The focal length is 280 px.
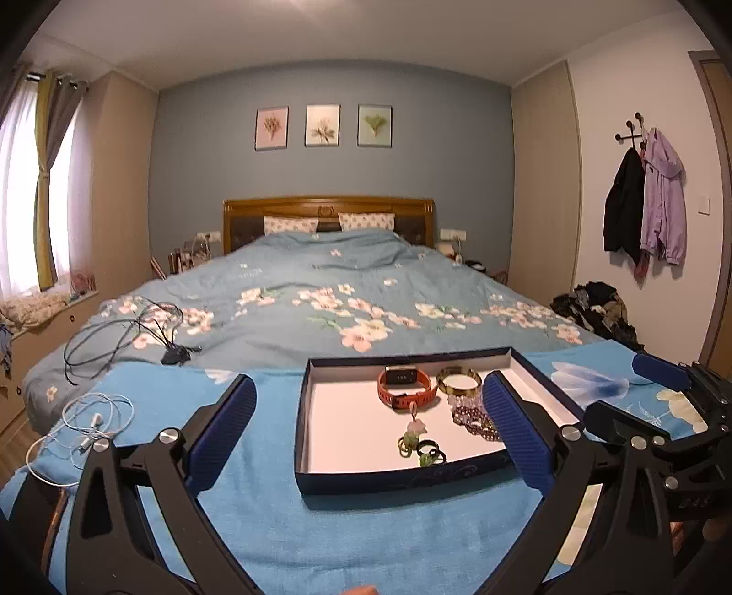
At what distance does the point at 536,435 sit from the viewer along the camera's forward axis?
0.066 m

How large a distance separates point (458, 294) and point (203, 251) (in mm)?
2190

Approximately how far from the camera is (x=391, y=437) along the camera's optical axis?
0.257 m

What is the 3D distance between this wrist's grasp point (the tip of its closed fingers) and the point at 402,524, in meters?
0.144

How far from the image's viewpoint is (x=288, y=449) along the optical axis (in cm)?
23.4

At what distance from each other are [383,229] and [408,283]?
0.962m

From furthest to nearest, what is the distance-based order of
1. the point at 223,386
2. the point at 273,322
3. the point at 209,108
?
the point at 209,108
the point at 273,322
the point at 223,386

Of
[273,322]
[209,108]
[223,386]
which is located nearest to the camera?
[223,386]

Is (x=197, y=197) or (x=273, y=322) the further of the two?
(x=197, y=197)

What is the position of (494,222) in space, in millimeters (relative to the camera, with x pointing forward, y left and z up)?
(2440, -1199, 697)

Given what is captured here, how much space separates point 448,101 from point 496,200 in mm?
1051

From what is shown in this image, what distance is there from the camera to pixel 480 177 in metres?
2.308

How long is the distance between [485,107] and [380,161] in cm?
123.1

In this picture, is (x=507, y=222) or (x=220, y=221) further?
(x=507, y=222)

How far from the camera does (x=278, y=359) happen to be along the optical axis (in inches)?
20.23

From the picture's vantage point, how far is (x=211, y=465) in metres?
0.066

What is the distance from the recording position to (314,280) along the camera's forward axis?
3.314 feet

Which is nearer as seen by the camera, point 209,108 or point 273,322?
point 273,322

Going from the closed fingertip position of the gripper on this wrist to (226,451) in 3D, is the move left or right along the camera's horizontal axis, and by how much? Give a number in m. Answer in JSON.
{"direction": "left", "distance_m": 0.049}

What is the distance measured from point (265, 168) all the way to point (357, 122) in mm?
883

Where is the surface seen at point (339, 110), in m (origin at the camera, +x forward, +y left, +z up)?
(2.050, 0.253, 1.594)

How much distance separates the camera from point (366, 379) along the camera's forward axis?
1.173ft

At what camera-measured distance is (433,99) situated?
2.070 metres

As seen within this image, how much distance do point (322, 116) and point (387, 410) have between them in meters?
2.455

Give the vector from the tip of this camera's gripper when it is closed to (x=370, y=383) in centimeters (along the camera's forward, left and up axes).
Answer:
(22.1, -0.3, -7.8)

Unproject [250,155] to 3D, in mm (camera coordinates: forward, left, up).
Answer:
(2084, 1037, 1224)

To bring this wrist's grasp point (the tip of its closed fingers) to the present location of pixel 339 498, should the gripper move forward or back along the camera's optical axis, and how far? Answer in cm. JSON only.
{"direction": "forward", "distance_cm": 5.4}
